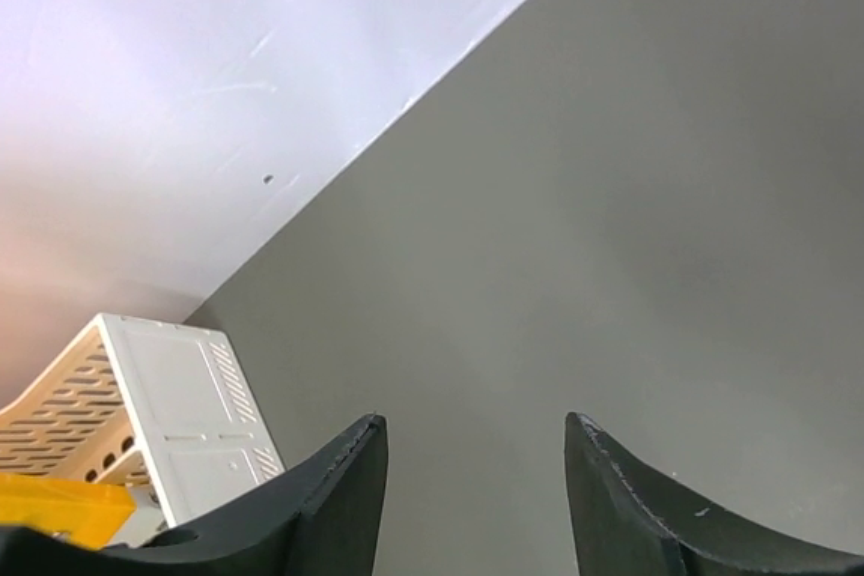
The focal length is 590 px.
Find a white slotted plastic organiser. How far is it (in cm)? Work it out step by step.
Location: (146, 403)
Opposite edges: (35, 380), (277, 454)
Apparent size = sqrt((277 - 35)**2 + (454 - 380)**2) = 253 px
Real size ~ 14.6 cm
Distance from the camera = focal length * real size / apparent size = 590 * 14.6 / 253 = 34.0 cm
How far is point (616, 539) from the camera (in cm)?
9.2
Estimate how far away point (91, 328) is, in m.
0.325
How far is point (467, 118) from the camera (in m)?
0.338
